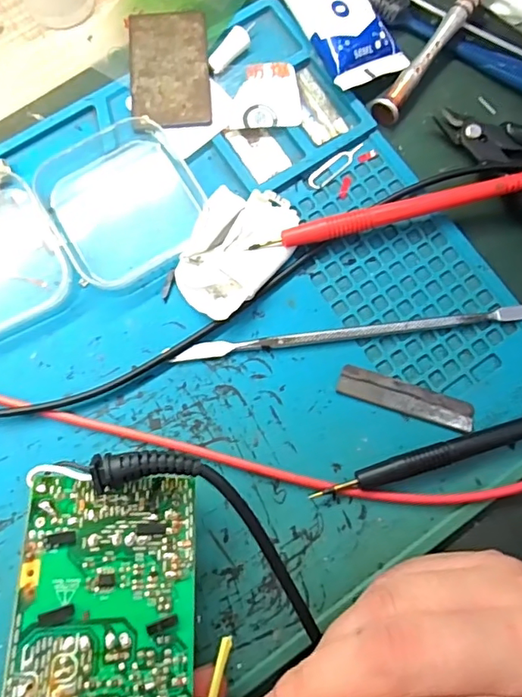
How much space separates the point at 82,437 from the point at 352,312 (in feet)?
0.416

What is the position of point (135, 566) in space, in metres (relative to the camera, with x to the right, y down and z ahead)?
(-0.042, 0.073, 0.178)

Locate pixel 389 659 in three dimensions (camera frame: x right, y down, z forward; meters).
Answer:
(0.036, 0.087, 0.154)

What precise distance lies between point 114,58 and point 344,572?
25.2cm

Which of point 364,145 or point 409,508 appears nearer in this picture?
point 409,508

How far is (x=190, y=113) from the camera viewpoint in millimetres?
231

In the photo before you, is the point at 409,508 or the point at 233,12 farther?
the point at 233,12

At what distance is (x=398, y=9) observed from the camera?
0.238 metres

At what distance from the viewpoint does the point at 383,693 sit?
0.153 metres

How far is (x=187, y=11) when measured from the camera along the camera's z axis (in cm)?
23.9

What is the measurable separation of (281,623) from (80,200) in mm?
195

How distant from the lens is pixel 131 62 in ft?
0.765

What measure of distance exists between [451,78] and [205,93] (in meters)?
0.122

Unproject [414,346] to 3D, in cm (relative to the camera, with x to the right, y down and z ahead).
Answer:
(6.7, -0.1, 22.8)

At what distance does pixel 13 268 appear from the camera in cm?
22.1

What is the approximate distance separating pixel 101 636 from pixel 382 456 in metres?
0.122

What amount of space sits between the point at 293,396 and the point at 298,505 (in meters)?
0.044

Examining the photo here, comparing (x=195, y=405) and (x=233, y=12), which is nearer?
(x=195, y=405)

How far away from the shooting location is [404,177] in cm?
23.9

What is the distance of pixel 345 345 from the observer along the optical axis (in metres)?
0.226

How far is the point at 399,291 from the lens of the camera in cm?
23.1
